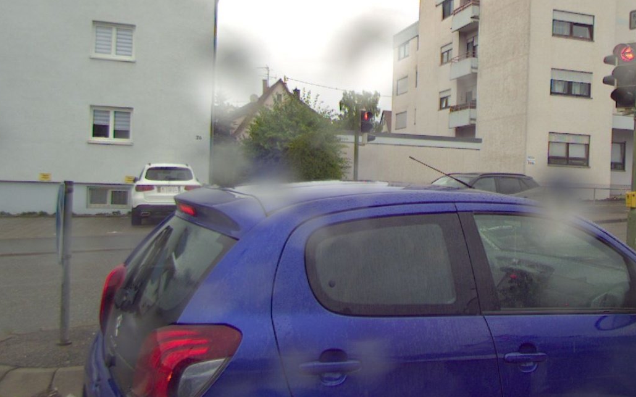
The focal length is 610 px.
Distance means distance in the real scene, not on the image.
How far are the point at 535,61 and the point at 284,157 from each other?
17120mm

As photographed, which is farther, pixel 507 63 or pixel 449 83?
pixel 449 83

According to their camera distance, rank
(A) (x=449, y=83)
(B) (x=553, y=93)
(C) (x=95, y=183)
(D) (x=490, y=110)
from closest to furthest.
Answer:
(C) (x=95, y=183) < (B) (x=553, y=93) < (D) (x=490, y=110) < (A) (x=449, y=83)

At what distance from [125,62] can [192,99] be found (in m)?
2.38

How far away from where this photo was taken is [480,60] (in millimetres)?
32384

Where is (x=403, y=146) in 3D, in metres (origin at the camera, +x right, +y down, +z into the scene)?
(2.85, -1.66, 19.86)

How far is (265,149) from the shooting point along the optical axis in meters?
17.9

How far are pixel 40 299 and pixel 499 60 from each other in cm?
2297

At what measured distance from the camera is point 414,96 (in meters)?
41.3

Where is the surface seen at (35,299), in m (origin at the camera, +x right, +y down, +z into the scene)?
(-8.71, 3.01, 19.97)

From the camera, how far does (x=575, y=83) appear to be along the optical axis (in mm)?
29359

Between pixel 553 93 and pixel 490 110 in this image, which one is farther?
pixel 490 110

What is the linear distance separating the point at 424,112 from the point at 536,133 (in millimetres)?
11771

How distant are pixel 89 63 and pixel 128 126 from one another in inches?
87.1

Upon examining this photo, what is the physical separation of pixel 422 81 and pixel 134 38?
77.6ft

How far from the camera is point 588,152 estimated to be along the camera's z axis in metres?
29.3

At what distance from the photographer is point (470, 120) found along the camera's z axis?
1349 inches

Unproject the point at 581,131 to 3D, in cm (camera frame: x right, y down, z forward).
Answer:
(1321, -320, 2919)

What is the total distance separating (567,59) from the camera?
94.5 feet

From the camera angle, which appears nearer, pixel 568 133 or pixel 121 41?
pixel 121 41

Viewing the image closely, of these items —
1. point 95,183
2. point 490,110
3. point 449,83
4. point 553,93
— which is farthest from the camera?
point 449,83

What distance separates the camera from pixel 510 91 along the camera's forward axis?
29.4 m

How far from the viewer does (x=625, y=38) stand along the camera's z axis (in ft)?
24.6
